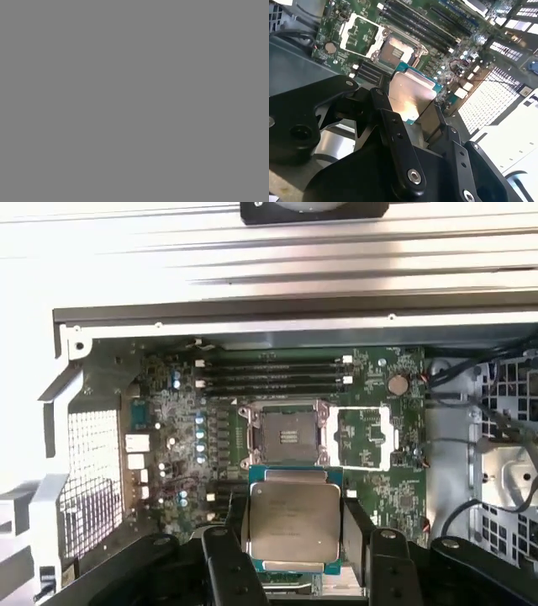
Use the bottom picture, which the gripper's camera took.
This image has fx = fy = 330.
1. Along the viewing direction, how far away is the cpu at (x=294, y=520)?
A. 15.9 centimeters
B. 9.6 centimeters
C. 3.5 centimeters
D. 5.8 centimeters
A
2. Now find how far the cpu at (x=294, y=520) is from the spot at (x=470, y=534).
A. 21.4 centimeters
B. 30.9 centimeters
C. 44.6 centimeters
B
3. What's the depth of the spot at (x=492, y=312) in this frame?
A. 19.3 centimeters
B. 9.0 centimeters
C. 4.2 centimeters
A
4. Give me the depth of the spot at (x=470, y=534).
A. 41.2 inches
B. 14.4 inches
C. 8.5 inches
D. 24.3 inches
B
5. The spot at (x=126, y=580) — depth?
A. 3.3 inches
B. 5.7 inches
A
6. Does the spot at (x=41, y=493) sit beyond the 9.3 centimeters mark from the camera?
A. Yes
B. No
A
